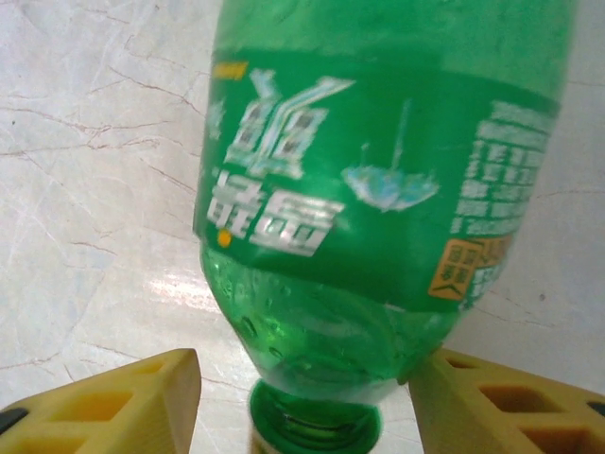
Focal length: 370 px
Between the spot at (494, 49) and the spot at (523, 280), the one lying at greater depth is the spot at (523, 280).
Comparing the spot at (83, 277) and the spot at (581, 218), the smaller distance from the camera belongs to the spot at (581, 218).
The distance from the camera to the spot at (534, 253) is 9.9cm.
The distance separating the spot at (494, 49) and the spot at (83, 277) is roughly 13.9cm.
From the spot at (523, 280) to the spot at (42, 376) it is 17.4cm.
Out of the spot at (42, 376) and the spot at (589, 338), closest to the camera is the spot at (589, 338).
